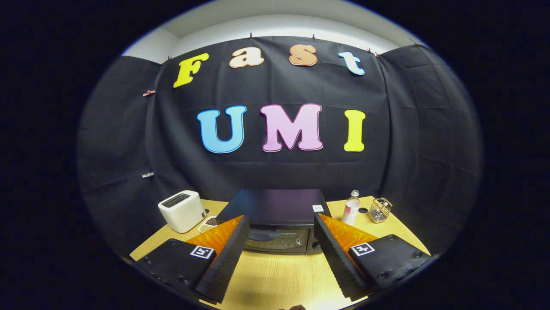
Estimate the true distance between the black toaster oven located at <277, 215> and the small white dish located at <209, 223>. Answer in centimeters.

39.0 centimeters.

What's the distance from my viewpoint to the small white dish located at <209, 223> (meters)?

0.520 meters.

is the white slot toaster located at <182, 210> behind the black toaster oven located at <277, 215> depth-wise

Yes.

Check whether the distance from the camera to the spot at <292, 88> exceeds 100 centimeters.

No.

